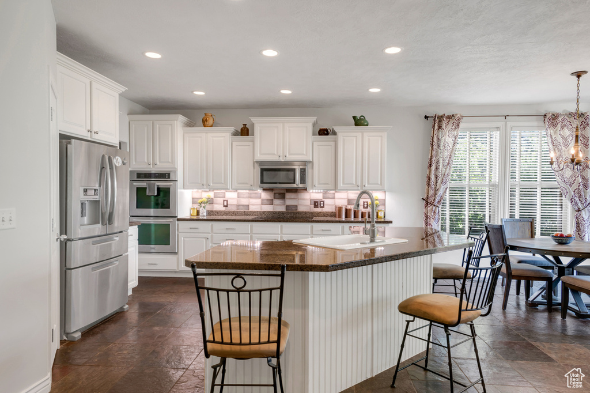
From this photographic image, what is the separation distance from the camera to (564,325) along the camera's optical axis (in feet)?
11.3

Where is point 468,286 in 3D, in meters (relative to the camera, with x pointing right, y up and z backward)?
(2.36, -1.22, -4.77)

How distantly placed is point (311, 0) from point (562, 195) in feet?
16.9

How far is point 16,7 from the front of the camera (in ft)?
6.38

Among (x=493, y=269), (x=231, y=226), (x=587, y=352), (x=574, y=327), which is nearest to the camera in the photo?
(x=493, y=269)

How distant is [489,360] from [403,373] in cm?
76

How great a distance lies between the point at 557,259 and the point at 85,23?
5.42 meters

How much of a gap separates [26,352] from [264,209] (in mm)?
3990

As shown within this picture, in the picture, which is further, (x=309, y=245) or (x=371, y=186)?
(x=371, y=186)

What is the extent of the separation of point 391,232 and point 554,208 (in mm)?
3808

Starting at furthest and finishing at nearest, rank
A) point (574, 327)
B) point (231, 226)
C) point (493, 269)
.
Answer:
point (231, 226)
point (574, 327)
point (493, 269)

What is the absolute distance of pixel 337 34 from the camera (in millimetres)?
2959

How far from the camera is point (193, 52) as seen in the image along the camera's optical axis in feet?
11.2

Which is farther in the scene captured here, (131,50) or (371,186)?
(371,186)

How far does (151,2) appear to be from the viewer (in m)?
2.48

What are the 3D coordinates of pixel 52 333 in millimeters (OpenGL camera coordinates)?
(-1850, -1049, -2686)

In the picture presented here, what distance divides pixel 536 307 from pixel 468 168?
2.33 m

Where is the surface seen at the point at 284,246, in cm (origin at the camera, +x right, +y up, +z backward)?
(-7, -35, -245)

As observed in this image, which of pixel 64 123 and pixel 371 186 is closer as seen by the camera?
pixel 64 123

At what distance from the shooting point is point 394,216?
18.8 ft

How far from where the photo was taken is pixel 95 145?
126 inches

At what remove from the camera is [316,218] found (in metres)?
5.48

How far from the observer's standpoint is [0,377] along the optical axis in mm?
1854
